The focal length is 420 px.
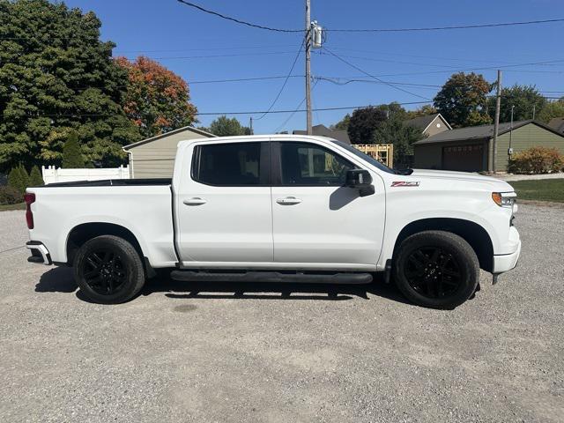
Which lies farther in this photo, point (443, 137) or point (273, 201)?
point (443, 137)

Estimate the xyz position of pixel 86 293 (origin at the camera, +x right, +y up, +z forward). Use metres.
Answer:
(-2.25, -0.94, 4.85)

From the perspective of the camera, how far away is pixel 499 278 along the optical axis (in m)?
5.46

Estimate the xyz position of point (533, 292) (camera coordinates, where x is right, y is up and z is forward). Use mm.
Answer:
(2961, -949, 4945)

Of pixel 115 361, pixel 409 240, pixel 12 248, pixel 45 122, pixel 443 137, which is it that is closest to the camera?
pixel 115 361

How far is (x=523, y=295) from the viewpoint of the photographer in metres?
4.84

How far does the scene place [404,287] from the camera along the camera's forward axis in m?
4.54

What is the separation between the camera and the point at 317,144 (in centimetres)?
463

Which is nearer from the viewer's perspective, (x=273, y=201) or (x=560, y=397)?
(x=560, y=397)

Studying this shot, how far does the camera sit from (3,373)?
11.0 ft

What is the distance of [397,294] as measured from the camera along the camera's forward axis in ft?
16.3

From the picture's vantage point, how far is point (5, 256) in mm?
7668

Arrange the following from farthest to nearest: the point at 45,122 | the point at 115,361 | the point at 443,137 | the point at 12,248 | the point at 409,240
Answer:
the point at 443,137
the point at 45,122
the point at 12,248
the point at 409,240
the point at 115,361

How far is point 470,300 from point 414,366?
1775 millimetres

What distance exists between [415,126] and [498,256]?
47.3 metres

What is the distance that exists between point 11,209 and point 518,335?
60.8ft

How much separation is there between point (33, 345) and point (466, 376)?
375 cm

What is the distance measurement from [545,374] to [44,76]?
30.0m

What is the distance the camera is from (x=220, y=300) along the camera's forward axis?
4883mm

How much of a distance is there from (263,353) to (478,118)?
74.2m

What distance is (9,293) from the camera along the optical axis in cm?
543

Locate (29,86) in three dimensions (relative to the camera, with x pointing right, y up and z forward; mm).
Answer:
(-15593, 7701, 25953)

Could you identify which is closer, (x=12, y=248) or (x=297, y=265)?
(x=297, y=265)
